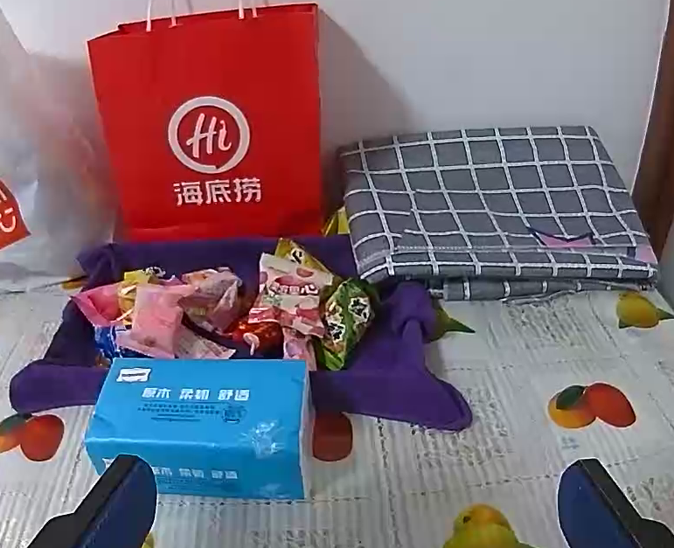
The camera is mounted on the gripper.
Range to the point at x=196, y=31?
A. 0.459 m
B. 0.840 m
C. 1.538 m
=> A
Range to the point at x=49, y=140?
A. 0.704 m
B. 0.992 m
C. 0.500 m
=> C
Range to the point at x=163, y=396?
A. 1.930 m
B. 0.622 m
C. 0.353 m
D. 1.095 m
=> C
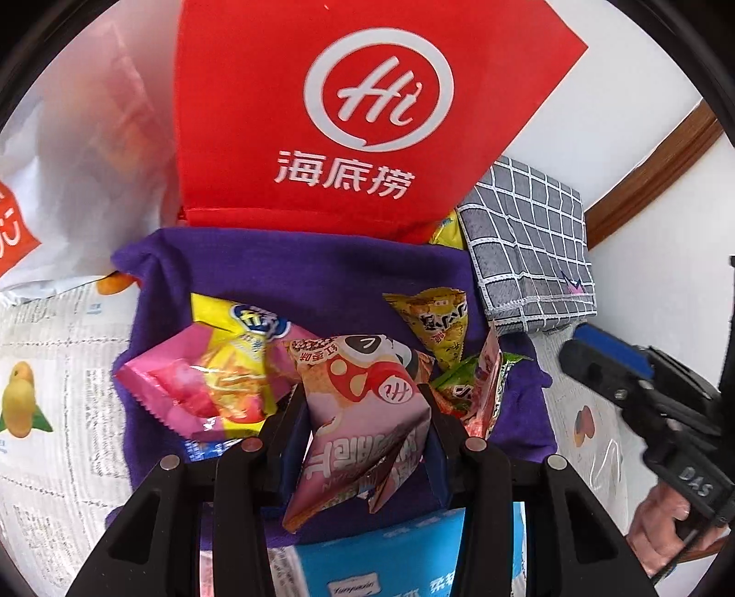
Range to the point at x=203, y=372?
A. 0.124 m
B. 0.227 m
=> A
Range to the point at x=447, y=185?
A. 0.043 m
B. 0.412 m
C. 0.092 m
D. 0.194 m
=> D
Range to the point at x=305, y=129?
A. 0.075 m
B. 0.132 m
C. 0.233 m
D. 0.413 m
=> B
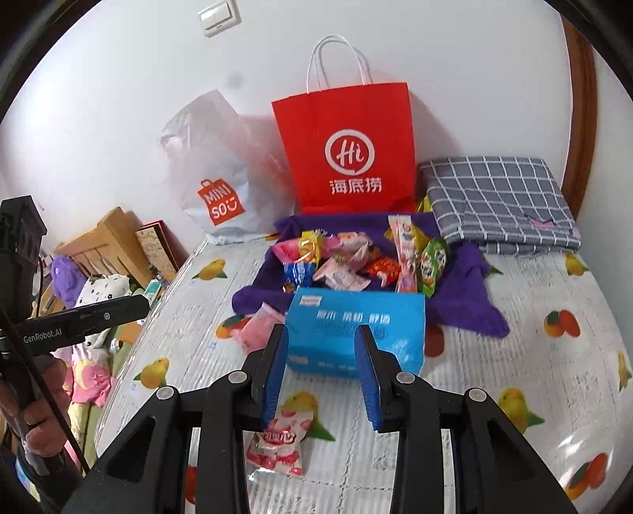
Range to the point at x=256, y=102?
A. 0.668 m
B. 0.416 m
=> B
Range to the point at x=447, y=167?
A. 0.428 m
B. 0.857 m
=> A
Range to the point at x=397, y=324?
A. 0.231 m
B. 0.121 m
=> A
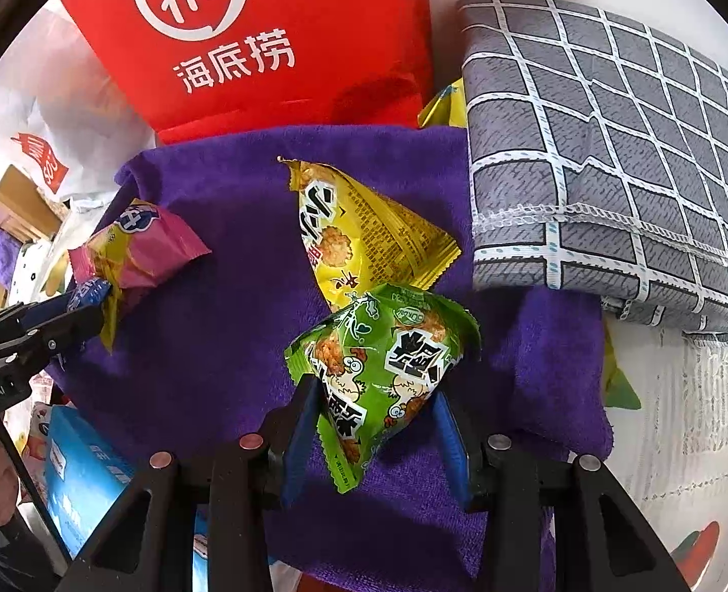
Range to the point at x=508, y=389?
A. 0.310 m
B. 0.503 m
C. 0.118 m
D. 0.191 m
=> C
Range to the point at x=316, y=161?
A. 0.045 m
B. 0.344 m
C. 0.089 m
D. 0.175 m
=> D
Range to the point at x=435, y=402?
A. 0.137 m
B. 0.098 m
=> B
